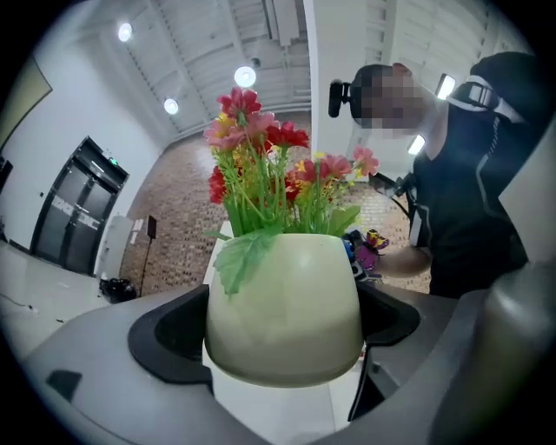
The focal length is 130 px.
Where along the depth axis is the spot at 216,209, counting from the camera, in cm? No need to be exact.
208 centimetres.
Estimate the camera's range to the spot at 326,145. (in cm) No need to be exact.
151 centimetres.
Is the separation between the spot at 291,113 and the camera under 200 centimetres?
Nope.
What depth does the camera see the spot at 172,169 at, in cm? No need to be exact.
293 centimetres.
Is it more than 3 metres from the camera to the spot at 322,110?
Nope.
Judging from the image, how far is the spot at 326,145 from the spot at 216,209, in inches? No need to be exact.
76 inches.
